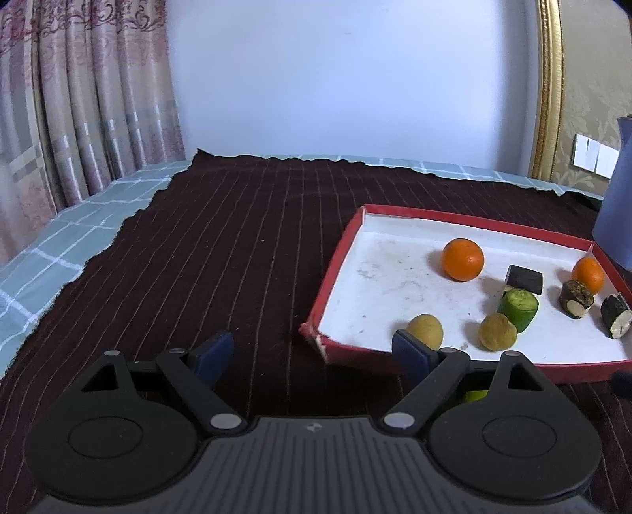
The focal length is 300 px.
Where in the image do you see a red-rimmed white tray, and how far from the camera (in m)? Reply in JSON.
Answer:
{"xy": [340, 253], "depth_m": 0.252}

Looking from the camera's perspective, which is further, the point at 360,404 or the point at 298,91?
the point at 298,91

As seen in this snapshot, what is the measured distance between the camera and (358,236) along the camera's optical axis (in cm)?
30.9

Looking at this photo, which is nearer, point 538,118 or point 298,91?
point 538,118

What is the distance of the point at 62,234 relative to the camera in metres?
0.399

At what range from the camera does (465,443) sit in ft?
0.158

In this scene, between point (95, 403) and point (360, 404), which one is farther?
point (360, 404)

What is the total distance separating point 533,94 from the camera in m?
0.523

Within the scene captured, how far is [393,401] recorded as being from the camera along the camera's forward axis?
169mm

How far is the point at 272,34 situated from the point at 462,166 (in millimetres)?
691

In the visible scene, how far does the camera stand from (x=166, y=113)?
95.9cm

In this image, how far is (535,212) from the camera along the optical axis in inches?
15.15

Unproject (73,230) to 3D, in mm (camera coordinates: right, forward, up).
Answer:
(-438, 407, 59)

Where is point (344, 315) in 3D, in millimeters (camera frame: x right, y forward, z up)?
(25, 230, -41)

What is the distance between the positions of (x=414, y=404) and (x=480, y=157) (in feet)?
2.934

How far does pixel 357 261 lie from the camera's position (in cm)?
28.8

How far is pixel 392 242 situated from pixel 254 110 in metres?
0.806

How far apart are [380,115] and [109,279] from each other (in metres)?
0.800
